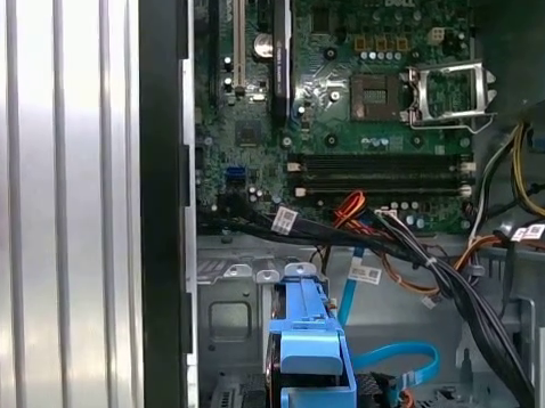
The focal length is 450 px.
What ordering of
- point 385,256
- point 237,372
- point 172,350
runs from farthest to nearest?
point 237,372 > point 385,256 > point 172,350

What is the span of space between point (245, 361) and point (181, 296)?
0.617ft

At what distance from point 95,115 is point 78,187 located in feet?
0.212

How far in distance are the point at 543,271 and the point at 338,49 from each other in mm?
239

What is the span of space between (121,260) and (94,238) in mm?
30

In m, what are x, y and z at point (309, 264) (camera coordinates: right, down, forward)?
(0.020, 0.033, 0.245)

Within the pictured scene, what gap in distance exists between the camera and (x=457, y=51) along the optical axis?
1.302 feet

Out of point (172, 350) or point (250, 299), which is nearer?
point (172, 350)

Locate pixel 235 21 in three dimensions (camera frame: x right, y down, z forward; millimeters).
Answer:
(-30, -150, 376)

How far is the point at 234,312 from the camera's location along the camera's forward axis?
0.395m

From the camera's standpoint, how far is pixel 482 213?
39.1 cm

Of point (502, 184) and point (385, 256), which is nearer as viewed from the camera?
point (385, 256)

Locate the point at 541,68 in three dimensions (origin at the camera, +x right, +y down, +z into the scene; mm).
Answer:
(188, -94, 315)

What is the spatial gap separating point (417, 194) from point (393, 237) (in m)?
0.067

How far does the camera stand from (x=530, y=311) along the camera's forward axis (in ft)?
1.015

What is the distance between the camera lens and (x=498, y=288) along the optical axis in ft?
1.118

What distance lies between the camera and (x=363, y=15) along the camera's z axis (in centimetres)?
39.6

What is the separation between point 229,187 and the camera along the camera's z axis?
384 mm

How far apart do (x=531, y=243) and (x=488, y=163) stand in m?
0.095

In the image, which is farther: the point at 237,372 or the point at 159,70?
the point at 237,372

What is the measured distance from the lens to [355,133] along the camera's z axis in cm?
39.3

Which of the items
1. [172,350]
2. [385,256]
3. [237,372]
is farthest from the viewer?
[237,372]

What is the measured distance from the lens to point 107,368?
1.301 feet
